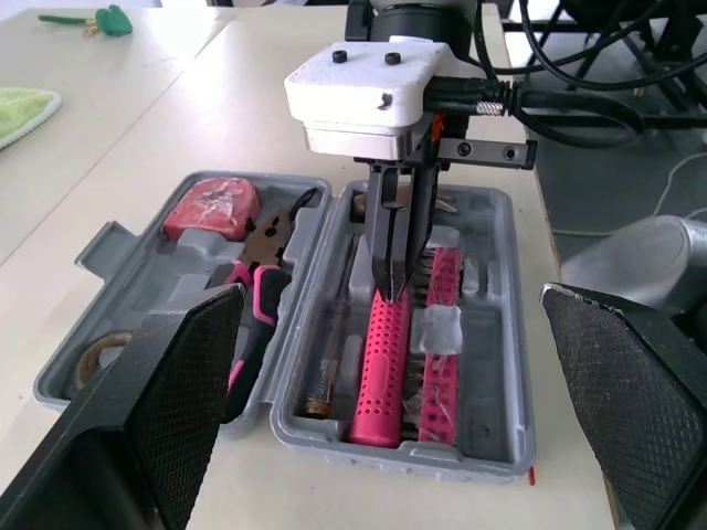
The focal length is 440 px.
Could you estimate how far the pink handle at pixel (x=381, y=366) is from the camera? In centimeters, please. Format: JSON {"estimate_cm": 22.1}
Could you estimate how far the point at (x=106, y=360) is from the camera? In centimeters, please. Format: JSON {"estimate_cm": 24.4}
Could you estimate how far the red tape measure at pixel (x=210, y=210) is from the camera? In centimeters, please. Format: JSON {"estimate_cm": 31.1}
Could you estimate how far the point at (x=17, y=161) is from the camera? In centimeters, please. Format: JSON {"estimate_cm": 41.3}
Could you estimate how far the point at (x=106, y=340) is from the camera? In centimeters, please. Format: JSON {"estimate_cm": 25.0}
